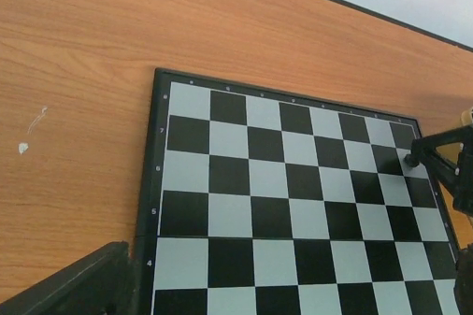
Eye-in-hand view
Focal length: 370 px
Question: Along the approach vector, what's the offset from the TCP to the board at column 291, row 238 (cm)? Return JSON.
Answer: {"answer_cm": 14.2}

